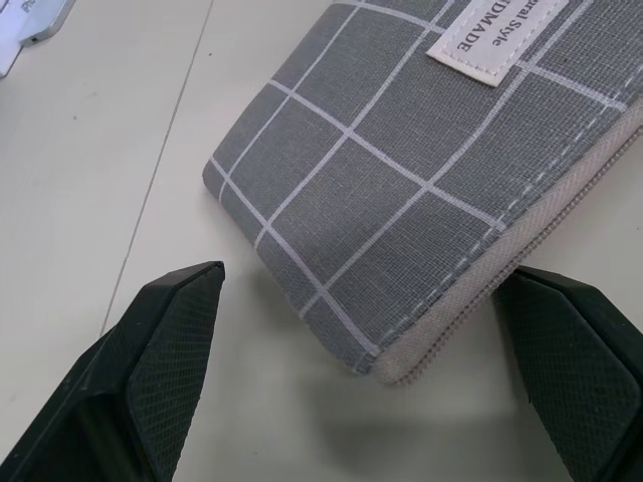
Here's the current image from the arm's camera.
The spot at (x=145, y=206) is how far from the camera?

Somewhere near 176 millimetres.

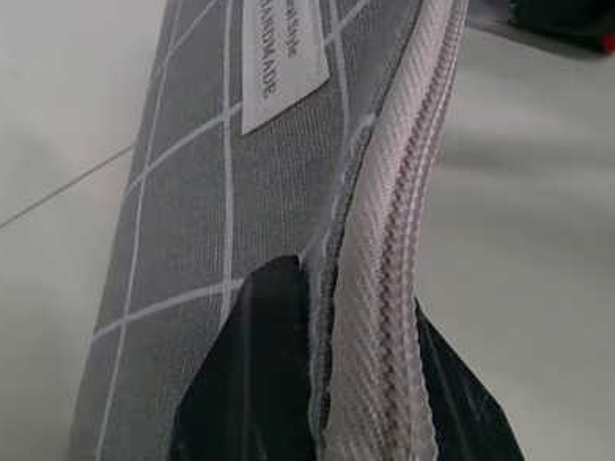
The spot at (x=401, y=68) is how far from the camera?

Somewhere near 88 millimetres.

